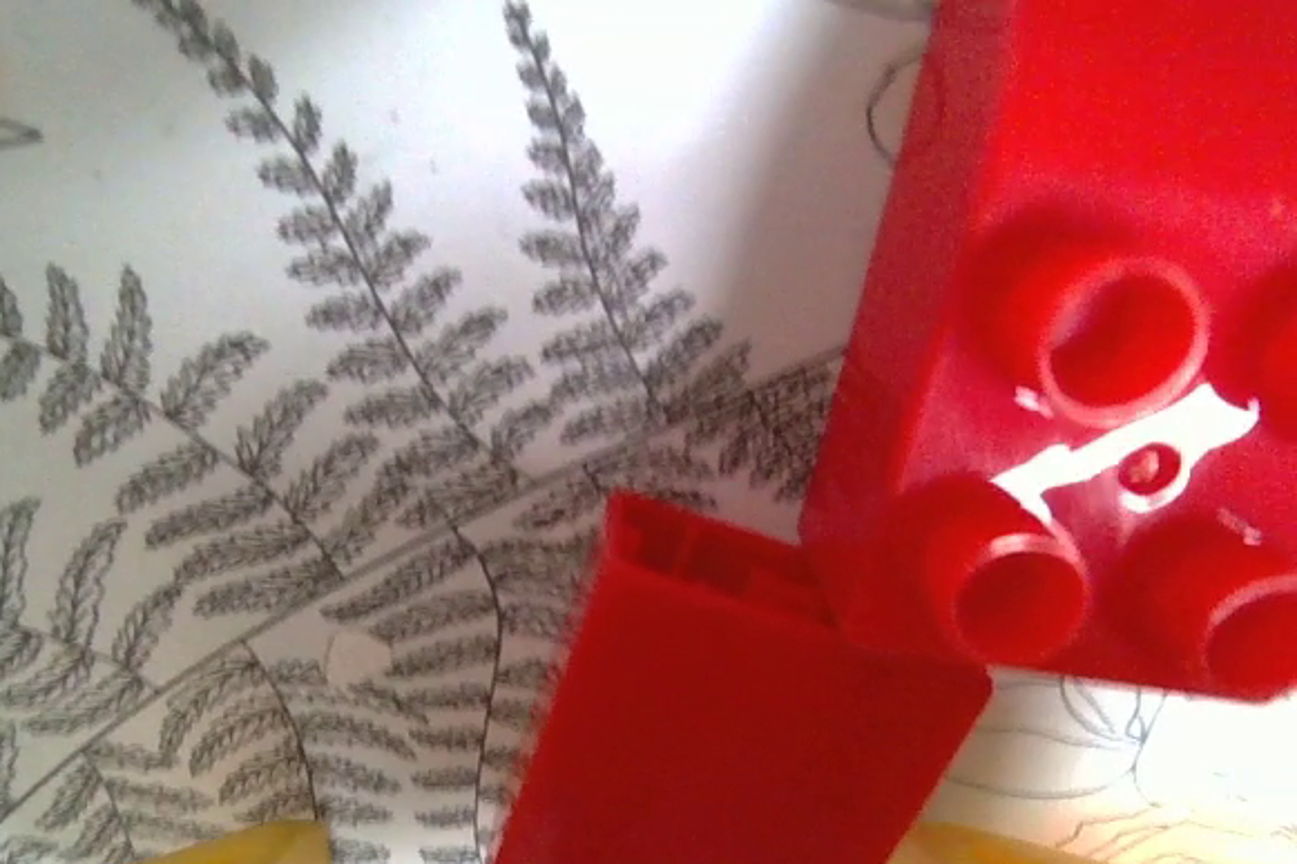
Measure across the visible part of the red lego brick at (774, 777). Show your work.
True size ≈ 3.1 cm
Edge pixels: (553, 705), (909, 822)
Size in pixels = √((909 - 553)² + (822 - 705)²) = 375 px
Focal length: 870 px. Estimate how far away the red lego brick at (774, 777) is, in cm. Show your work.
Distance from the camera = focal length · true size / size in pixels = 870 · 3.1 / 375 = 7.2 cm
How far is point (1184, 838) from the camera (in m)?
0.089
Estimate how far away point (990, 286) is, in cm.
5.0
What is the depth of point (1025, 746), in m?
0.086
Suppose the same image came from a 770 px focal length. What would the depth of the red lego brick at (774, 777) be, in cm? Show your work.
Distance from the camera = focal length · true size / size in pixels = 770 · 3.1 / 375 = 6.4 cm
